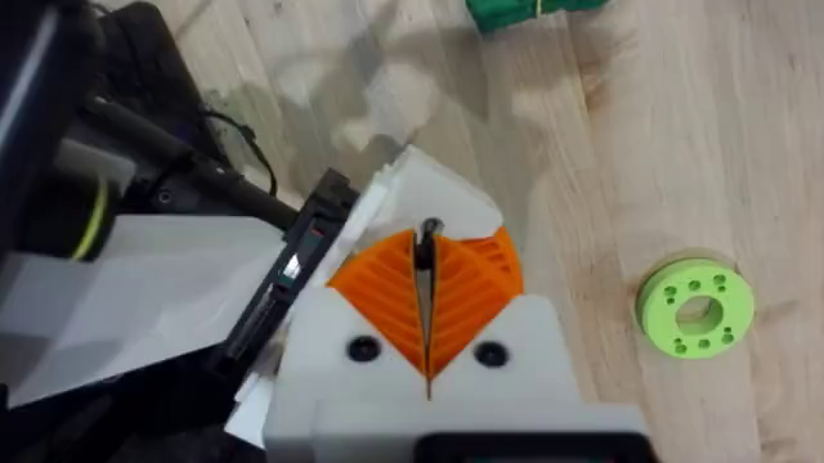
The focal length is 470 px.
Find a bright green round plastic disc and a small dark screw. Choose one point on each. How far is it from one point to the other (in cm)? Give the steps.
Bright green round plastic disc: at (699, 283), depth ~ 38.2 cm
Small dark screw: at (365, 347), depth ~ 12.7 cm
Gap in the image plane ~ 24.4 cm
Depth gap = 38.2 - 12.7 = 25.5 cm
Straight-line distance = sqrt(gap in the image plane**2 + depth gap**2) = sqrt(24.4**2 + 25.5**2) = 35.3 cm
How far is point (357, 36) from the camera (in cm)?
35.5
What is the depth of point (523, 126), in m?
0.369
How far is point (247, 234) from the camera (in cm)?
18.6
